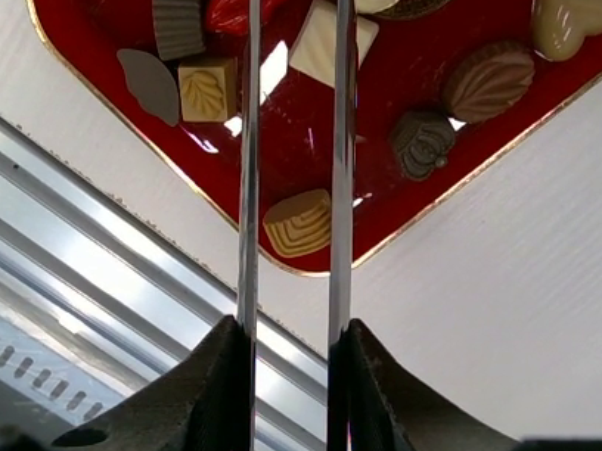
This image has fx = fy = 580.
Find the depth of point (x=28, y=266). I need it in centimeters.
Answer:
That's 27.8 cm.
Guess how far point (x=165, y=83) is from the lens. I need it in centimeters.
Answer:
Its depth is about 22.3 cm.
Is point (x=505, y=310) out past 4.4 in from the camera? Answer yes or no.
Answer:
yes
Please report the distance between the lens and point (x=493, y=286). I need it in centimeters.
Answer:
Estimated at 26.7 cm.
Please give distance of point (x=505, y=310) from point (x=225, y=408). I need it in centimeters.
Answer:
I get 20.4 cm.
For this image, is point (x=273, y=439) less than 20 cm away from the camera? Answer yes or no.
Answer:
no
